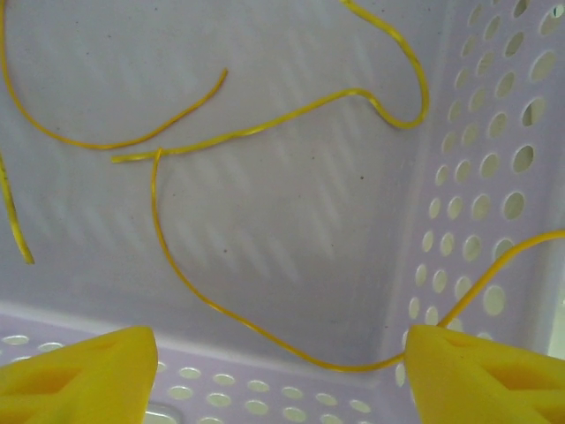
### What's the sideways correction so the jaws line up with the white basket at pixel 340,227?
3.0 cm right, more or less.

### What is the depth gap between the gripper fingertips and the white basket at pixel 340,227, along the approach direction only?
About 8.1 cm along the axis.

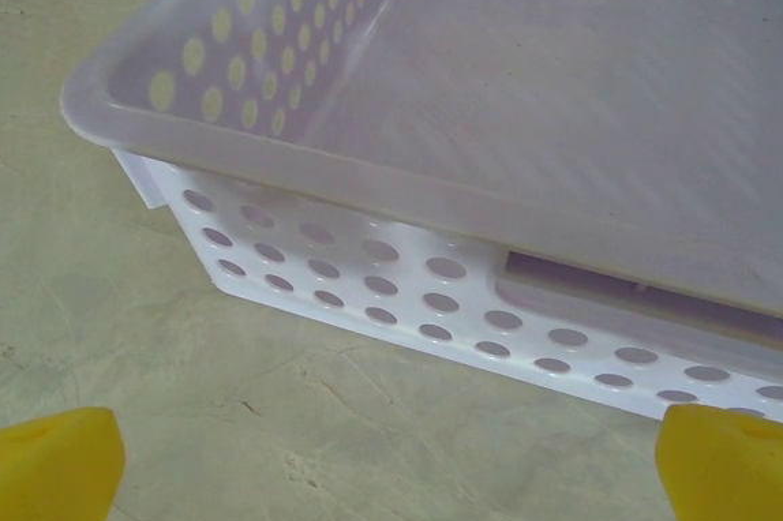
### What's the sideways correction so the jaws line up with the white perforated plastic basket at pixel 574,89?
8.2 cm right, more or less.

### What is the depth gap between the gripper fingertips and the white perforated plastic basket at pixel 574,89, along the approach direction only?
About 16.7 cm along the axis.

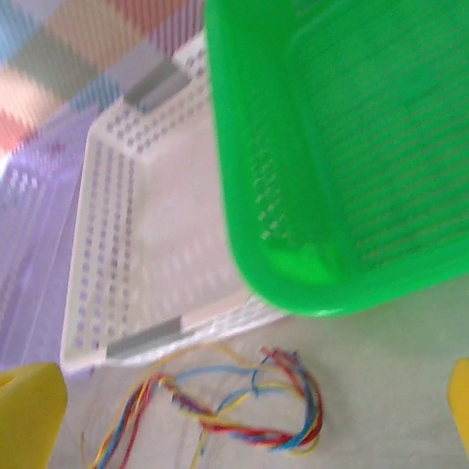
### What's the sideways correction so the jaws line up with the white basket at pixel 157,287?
10.0 cm left, more or less.

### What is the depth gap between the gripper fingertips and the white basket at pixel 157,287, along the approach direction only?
About 27.2 cm along the axis.

